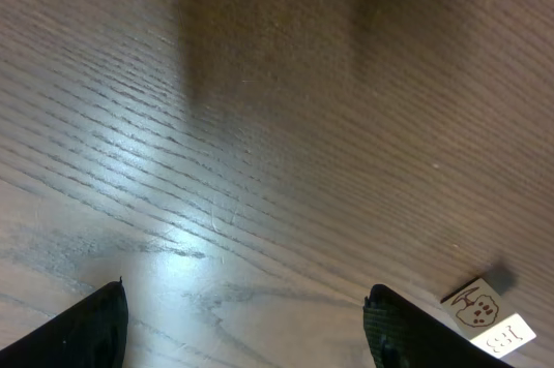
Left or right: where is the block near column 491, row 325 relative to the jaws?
Right
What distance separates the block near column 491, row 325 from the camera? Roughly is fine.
19 cm
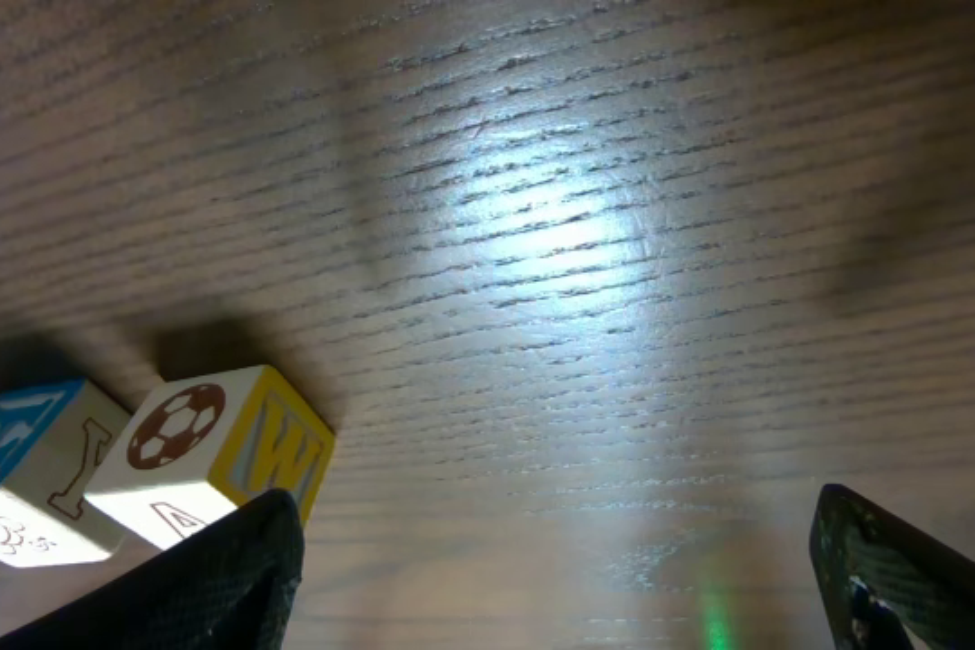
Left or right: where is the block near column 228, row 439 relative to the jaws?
Left
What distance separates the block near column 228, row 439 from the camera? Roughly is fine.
11 cm
